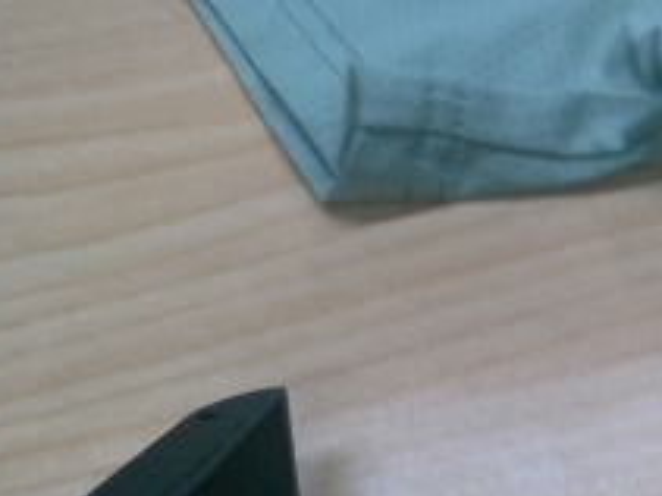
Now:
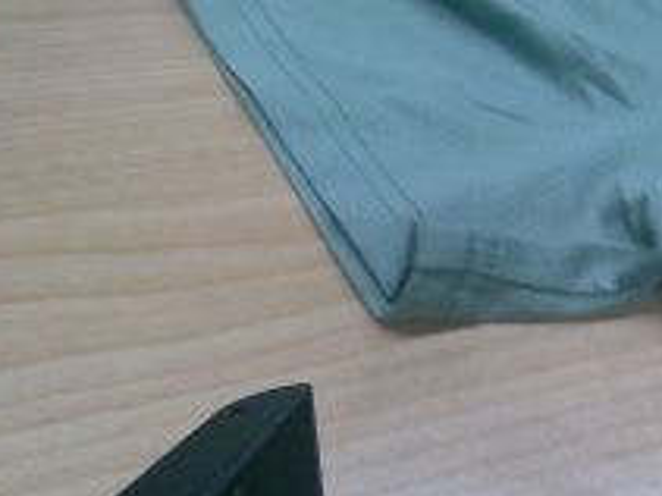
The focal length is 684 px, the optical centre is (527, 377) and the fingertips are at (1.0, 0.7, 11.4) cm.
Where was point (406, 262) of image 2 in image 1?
[347, 121]
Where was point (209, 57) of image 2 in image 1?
out of view
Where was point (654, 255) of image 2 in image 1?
out of view
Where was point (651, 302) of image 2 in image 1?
out of view
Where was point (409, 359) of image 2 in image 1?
[363, 250]
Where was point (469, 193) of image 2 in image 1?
[434, 44]
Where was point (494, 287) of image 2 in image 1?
[464, 151]
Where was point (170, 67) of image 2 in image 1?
out of view
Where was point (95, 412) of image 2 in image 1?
out of view
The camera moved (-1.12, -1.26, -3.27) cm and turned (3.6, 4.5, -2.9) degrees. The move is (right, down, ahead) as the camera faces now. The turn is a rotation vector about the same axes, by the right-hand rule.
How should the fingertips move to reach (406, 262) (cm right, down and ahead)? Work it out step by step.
Match in image 1: (347, 121)
Lens distortion: small
Corrected for the turn = (347, 121) rotated by (-3.6, -4.5, 2.9) degrees = (305, 154)
Shift in y = 154 − 262 = -108 px
Pixels from centre = 154 − 377 = -223 px
Depth = (focal length × move down − pixels from centre × move ahead) ÷ shift = (684 × (-1.26) − (-223) × (-3.27)) ÷ (-108) = (-861.84 − 729.21) ÷ (-108) = -1591.05 ÷ (-108) = 14.7 cm
Right of the camera = (x − centre x) × depth ÷ focal length = (406 − 527) × 14.7 ÷ 684 = -2.6 cm
Down from the camera = (y − centre y) × depth ÷ focal length = (262 − 377) × 14.7 ÷ 684 = -2.5 cm
From the fingertips = (right, down, depth) − fingertips = (-2.6, -2.5, 14.7) − (1.0, 0.7, 11.4) = (-3.6, -3.2, 3.3) cm
Is that point where the fingertips would close? no
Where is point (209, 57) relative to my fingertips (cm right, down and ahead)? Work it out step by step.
Match in image 1: out of view, so can't triangulate
Depth by eye ≈ 19.2 cm
Right of the camera = (x − centre x) × depth ÷ focal length = (209 − 527) × 19.2 ÷ 684 = -8.9 cm
Down from the camera = (y − centre y) × depth ÷ focal length = (57 − 377) × 19.2 ÷ 684 = -9.0 cm
From the fingertips = (right, down, depth) − fingertips = (-8.9, -9.0, 19.2) − (1.0, 0.7, 11.4) = (-9.9, -9.7, 7.8) cm
Is that point where the fingertips would close? no
